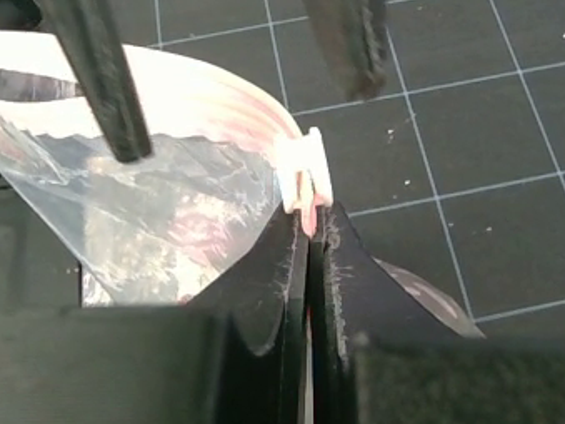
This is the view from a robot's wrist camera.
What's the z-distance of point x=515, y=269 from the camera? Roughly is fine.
52 cm
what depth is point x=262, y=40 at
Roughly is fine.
61 cm
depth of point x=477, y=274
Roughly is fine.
52 cm
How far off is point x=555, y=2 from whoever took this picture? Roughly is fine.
60 cm
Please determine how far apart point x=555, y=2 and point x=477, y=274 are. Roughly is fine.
28 cm
